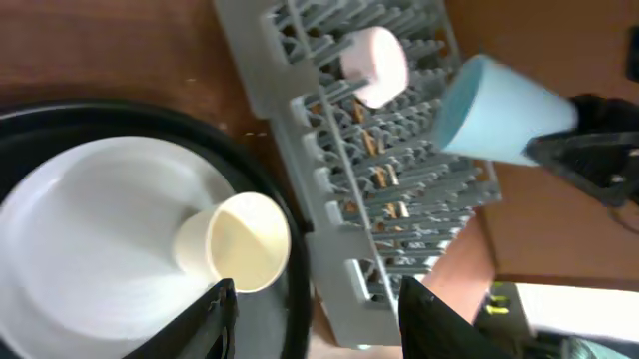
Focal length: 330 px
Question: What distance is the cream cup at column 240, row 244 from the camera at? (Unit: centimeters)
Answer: The distance between the lens and the cream cup at column 240, row 244 is 30.6 cm.

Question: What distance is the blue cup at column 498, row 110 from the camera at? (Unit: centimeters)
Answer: The distance between the lens and the blue cup at column 498, row 110 is 23.5 cm.

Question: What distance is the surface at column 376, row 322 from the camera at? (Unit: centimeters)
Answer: The distance between the lens and the surface at column 376, row 322 is 37.1 cm.

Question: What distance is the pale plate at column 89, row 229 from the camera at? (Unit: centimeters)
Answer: The distance between the lens and the pale plate at column 89, row 229 is 25.0 cm.

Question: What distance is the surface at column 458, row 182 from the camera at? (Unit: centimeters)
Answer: The distance between the lens and the surface at column 458, row 182 is 62.3 cm.

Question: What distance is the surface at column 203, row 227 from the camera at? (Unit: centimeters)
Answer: The distance between the lens and the surface at column 203, row 227 is 23.8 cm.

